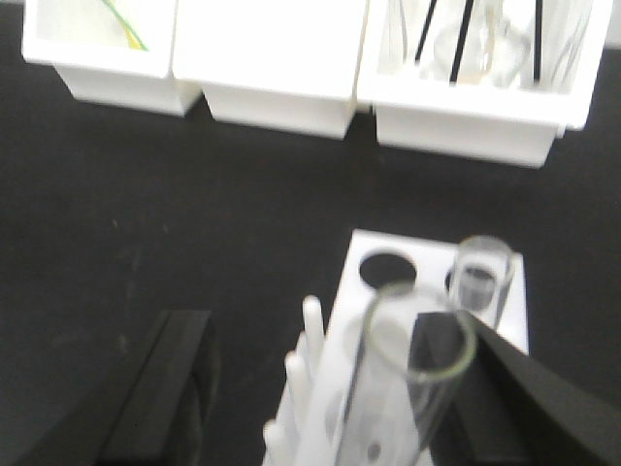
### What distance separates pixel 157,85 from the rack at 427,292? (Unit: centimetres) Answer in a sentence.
Going straight from pixel 157,85 to the rack at 427,292 covers 39.9 centimetres.

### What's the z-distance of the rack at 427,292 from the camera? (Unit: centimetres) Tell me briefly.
The depth at the rack at 427,292 is 10.0 centimetres.

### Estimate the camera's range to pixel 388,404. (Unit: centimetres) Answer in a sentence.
The estimated depth of pixel 388,404 from the camera is 8.7 centimetres.

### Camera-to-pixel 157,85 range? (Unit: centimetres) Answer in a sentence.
From where the picture was taken, pixel 157,85 is about 43.9 centimetres away.

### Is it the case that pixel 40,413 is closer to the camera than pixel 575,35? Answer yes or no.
Yes

